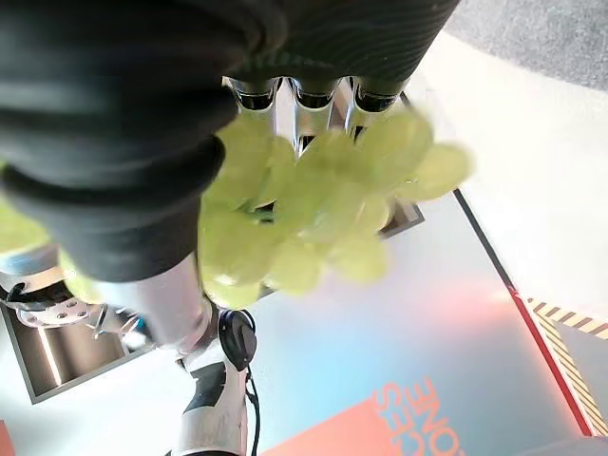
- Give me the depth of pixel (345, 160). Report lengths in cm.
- The z-distance from the camera to pixel (345, 160) is 8.0 cm.
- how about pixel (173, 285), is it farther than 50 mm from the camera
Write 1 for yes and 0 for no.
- 1
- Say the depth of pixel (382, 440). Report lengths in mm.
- Pixel (382, 440) appears at a camera distance of 1339 mm.
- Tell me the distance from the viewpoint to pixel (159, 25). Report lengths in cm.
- The camera is separated from pixel (159, 25) by 3.4 cm.
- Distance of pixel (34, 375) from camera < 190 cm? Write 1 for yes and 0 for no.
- 1
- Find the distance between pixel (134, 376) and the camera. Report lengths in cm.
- The camera sees pixel (134, 376) at a depth of 133.2 cm.
